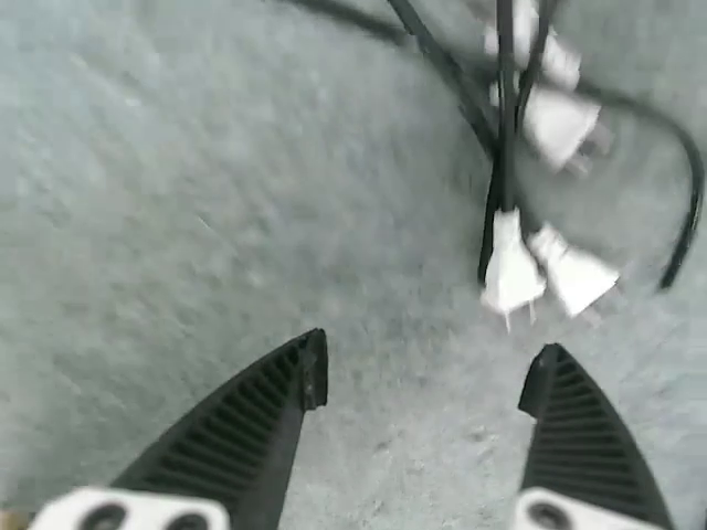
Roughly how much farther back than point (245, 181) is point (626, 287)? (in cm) 3.3 cm
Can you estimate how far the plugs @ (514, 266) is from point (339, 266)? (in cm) 7.2 cm
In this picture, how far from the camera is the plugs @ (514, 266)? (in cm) 20.5 cm
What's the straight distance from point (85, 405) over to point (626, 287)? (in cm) 23.7 cm
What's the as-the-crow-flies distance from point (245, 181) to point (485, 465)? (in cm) 17.2 cm
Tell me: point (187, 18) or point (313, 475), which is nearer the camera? point (187, 18)
